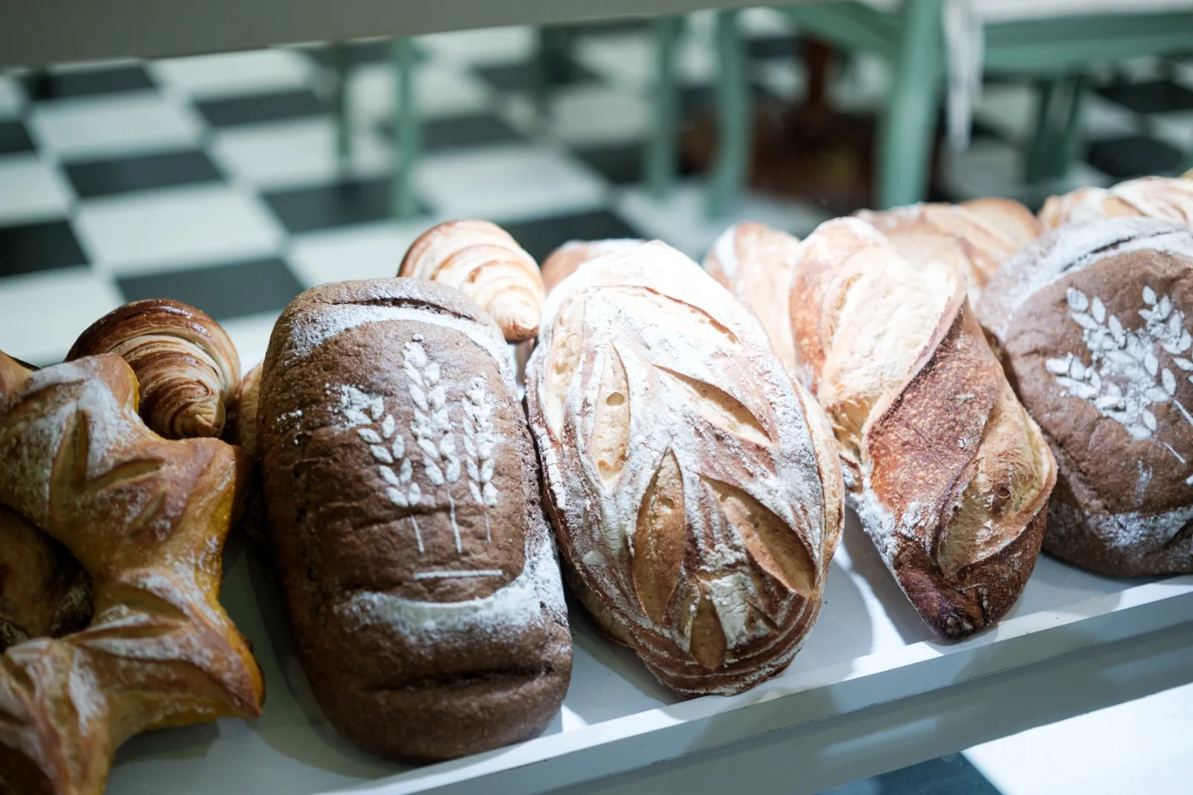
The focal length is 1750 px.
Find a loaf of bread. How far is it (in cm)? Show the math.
Location: (411, 522)
Endpoints: (357, 282), (461, 755)
Size in pixels = √((461 − 357)² + (755 − 282)²) = 484 px
True size ≈ 21.6 cm
Distance = focal length × true size ÷ size in pixels = 1750 × 21.6 ÷ 484 = 78.1 cm
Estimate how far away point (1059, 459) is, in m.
0.892
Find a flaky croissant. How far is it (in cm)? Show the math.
Location: (170, 363)
Endpoints: (110, 312), (224, 412)
Size in pixels = √((224 − 110)² + (412 − 312)²) = 152 px
True size ≈ 7.4 cm
Distance = focal length × true size ÷ size in pixels = 1750 × 7.4 ÷ 152 = 85.2 cm
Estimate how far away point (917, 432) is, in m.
0.853
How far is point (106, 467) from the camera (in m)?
0.764
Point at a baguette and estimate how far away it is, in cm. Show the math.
Location: (920, 426)
Endpoints: (838, 222), (999, 616)
Size in pixels = √((999 − 838)² + (616 − 222)²) = 426 px
True size ≈ 21.0 cm
Distance = focal length × true size ÷ size in pixels = 1750 × 21.0 ÷ 426 = 86.3 cm
